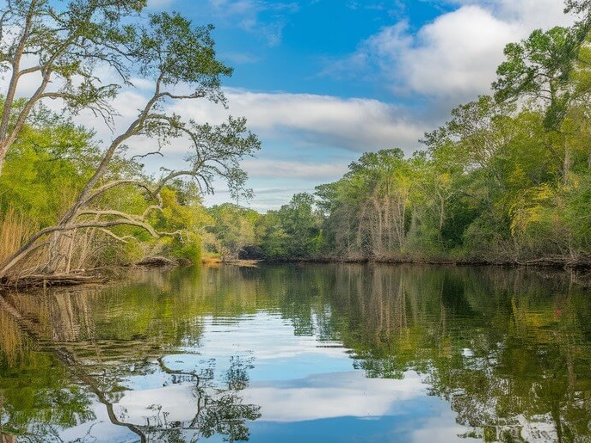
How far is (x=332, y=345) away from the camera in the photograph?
940cm

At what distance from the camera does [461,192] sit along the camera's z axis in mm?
46810

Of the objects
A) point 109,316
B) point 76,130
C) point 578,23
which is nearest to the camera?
point 109,316

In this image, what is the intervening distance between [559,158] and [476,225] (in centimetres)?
950

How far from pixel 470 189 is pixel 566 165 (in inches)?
537

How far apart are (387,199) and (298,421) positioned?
56.3 m

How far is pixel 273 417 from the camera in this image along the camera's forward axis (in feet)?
17.4

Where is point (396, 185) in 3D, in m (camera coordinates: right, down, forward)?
(10.77, -3.87, 61.25)

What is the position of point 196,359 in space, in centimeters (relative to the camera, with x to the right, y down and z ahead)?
(-139, 194, 799)

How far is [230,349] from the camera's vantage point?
894cm

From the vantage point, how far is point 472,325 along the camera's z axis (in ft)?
36.9

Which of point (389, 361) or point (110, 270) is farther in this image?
point (110, 270)

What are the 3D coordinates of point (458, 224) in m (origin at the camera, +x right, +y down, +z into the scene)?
(15.01, 0.32, 52.66)

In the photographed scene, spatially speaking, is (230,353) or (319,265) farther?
(319,265)

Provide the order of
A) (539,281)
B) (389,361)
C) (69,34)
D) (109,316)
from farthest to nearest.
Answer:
1. (539,281)
2. (69,34)
3. (109,316)
4. (389,361)

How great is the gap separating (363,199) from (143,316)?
53584mm

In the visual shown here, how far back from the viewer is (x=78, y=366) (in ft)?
23.7

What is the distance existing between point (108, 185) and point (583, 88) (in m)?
17.4

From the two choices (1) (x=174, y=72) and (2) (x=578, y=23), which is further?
(1) (x=174, y=72)

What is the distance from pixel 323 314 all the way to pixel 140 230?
97.6 ft

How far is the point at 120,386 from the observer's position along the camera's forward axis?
6.24 meters

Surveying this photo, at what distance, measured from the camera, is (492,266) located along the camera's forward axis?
150ft

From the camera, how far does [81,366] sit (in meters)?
7.17
